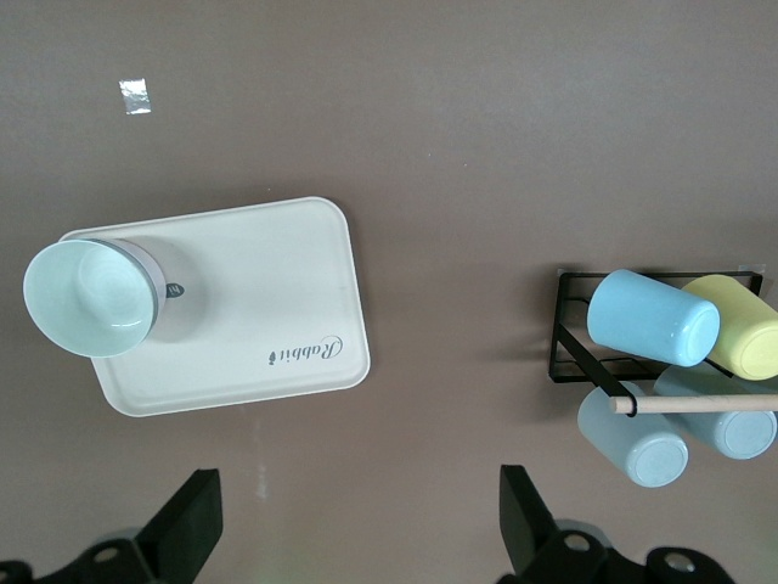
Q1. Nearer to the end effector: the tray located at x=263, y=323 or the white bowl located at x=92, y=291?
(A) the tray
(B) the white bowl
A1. A

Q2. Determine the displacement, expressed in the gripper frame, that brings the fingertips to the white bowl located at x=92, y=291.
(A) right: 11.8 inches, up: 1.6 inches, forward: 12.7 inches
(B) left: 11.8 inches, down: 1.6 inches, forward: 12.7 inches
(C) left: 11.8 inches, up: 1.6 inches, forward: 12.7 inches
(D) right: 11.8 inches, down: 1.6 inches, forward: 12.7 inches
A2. C

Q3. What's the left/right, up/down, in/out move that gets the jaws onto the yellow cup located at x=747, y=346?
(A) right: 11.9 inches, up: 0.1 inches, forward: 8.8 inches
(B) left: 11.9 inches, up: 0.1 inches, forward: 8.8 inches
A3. A

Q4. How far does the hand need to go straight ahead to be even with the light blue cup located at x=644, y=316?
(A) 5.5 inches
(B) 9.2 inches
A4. B

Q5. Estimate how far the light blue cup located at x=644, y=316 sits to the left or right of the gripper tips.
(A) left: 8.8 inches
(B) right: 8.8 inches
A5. B

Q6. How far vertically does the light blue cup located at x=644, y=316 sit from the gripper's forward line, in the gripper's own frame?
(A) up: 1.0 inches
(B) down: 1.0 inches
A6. A

